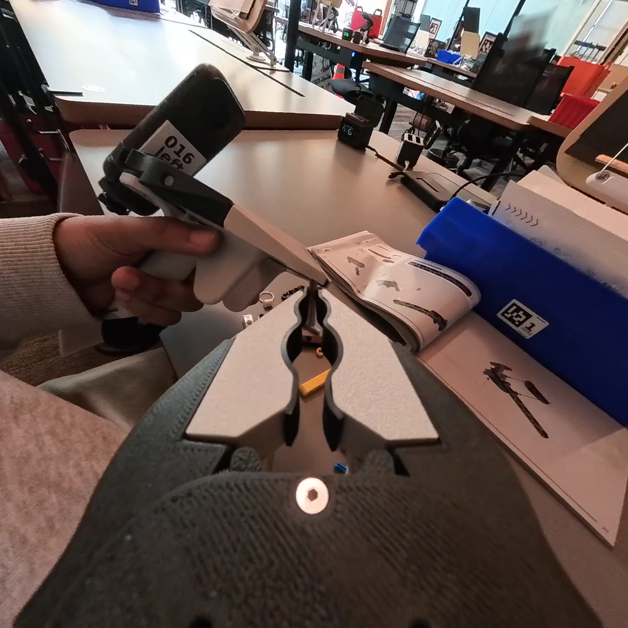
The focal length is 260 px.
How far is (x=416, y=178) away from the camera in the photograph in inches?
21.22

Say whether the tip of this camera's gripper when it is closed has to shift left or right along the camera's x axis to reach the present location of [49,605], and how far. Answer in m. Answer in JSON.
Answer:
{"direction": "left", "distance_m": 0.041}

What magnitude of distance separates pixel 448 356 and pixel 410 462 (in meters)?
0.243

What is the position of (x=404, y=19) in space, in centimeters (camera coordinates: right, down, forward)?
(84.7, -274.5, 245.9)

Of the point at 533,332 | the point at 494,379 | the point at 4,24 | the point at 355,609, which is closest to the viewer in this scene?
the point at 355,609

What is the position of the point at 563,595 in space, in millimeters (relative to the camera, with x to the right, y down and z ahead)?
(39, 45, 42)

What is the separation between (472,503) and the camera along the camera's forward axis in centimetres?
5.2

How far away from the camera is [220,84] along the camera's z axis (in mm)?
182

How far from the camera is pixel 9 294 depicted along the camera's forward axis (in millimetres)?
163

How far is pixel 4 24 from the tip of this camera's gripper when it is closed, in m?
1.760

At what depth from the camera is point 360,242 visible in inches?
14.94

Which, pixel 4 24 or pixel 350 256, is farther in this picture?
pixel 4 24

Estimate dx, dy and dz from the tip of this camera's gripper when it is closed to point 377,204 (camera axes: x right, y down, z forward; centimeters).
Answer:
(11.5, -18.4, 32.3)

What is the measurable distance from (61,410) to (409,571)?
188 mm

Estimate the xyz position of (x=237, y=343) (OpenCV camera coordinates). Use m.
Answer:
(-0.027, 0.010, 0.093)

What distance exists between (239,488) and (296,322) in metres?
0.061

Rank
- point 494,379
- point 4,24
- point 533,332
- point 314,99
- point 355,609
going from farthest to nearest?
1. point 4,24
2. point 314,99
3. point 533,332
4. point 494,379
5. point 355,609

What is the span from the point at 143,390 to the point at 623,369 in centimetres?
43.0

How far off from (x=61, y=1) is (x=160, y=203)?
63.69 inches

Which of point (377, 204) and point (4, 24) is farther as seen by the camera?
point (4, 24)

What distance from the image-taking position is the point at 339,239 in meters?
0.377

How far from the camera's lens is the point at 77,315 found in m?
0.182

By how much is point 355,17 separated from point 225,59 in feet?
17.224

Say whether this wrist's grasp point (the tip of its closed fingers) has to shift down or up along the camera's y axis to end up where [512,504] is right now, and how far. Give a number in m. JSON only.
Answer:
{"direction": "down", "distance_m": 0.052}

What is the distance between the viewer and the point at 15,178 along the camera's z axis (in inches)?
56.26

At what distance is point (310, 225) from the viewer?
38.7cm

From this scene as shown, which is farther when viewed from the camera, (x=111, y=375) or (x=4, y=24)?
(x=4, y=24)
